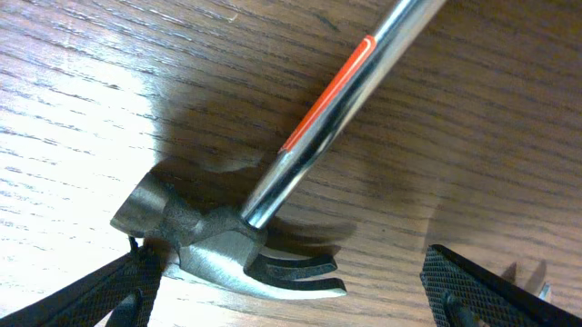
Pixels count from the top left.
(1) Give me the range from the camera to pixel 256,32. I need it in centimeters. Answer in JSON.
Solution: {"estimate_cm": 7.1}
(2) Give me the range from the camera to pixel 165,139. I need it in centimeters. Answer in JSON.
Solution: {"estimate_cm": 8.1}
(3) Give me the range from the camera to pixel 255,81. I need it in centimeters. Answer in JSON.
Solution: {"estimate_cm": 7.6}
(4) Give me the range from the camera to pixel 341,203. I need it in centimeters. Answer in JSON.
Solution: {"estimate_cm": 9.2}
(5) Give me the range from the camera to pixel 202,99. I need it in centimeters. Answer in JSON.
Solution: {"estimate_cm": 7.7}
